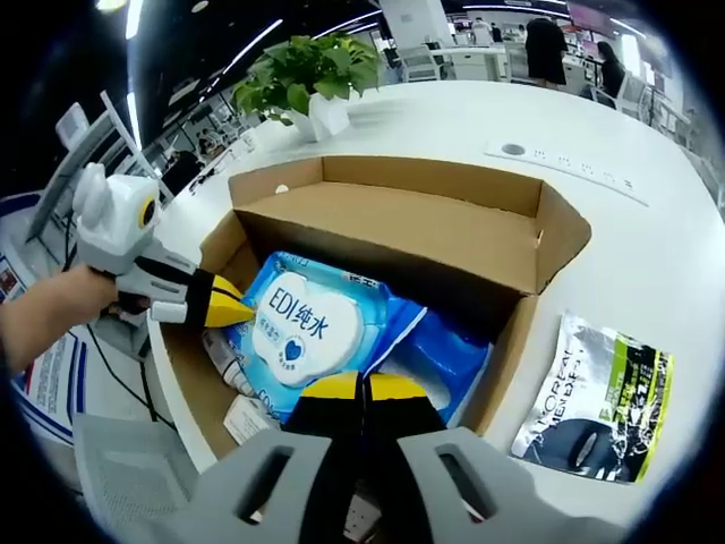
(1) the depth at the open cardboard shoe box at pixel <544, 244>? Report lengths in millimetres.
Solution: roughly 113 millimetres
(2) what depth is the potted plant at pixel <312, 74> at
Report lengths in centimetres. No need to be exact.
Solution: roughly 38 centimetres
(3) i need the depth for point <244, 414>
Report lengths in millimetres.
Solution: roughly 118 millimetres
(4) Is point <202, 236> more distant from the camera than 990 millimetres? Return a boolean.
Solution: false
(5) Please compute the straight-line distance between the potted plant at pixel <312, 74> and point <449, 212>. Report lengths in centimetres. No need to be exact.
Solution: roughly 46 centimetres
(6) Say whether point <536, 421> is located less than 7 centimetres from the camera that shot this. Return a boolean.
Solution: false
